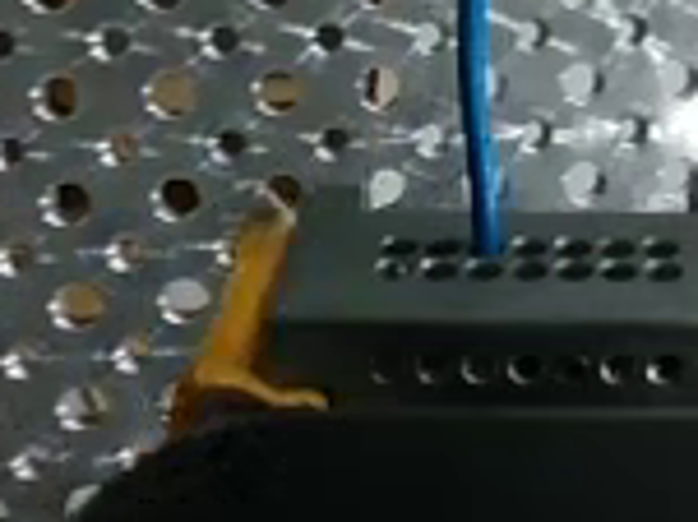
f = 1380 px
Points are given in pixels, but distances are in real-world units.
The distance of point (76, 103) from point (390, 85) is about 5.9 centimetres.
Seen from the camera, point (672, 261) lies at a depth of 11.8 centimetres.
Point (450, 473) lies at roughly 8.5 centimetres from the camera.
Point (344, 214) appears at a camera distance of 12.9 centimetres.
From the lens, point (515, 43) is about 26.8 centimetres away.
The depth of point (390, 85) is 27.1 centimetres.
